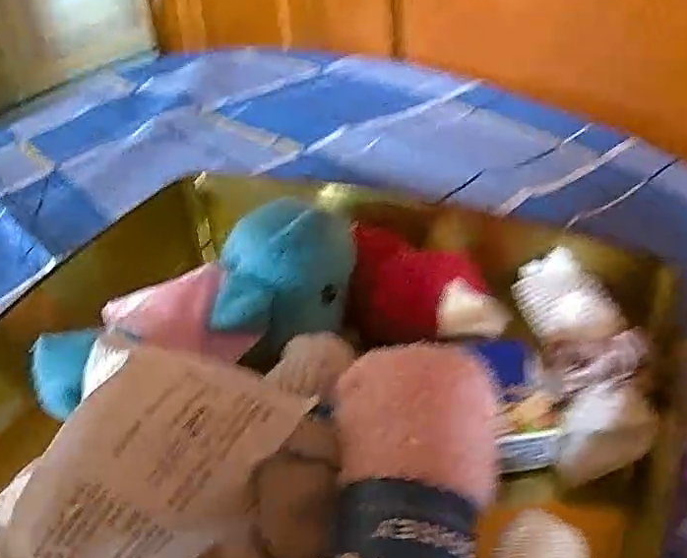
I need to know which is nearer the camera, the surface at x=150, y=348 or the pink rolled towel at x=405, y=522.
The pink rolled towel at x=405, y=522
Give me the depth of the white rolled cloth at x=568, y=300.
10.0 inches
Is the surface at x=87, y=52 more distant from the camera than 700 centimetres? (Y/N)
N
